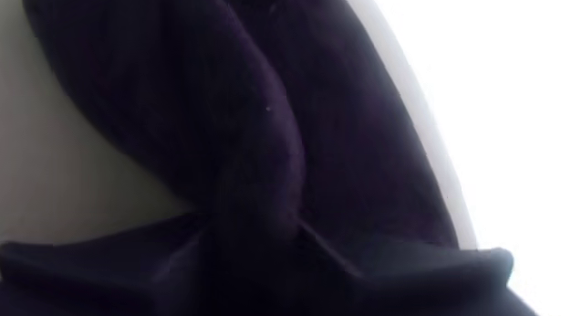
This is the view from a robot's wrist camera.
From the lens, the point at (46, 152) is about 6.4 centimetres away.
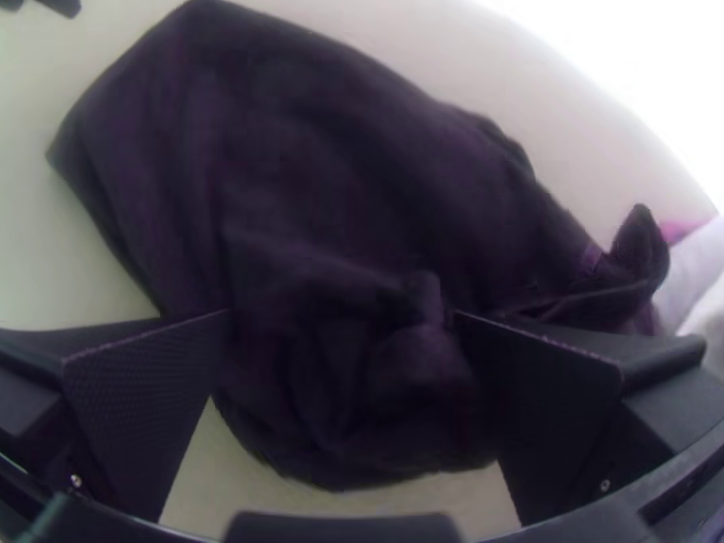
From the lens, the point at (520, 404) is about 7.0 centimetres away.
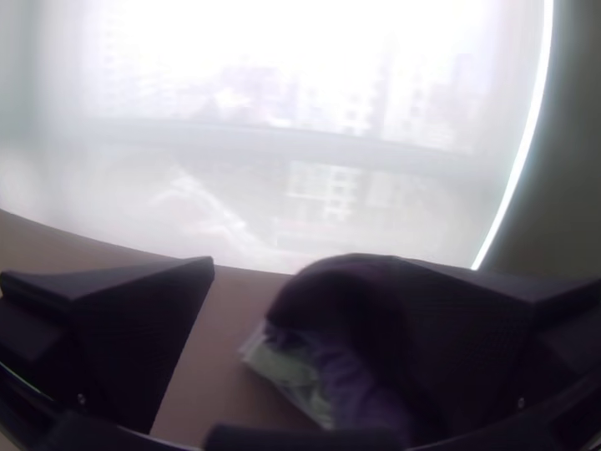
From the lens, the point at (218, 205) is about 70.1 centimetres away.
